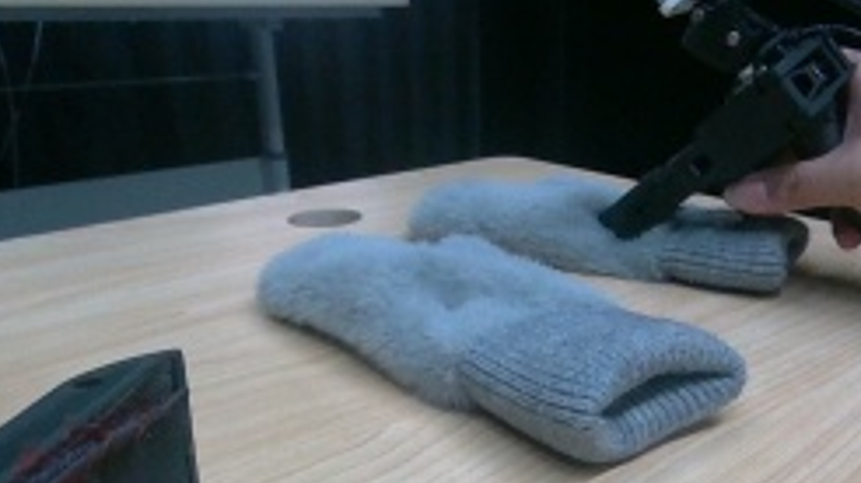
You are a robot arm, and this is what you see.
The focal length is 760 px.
The actual length of the knit cuff at [600, 379] is close to 94 mm.
Of the knit cuff at [600, 379] and the resting mitten at [484, 330], the more distant from the viewpoint is the resting mitten.
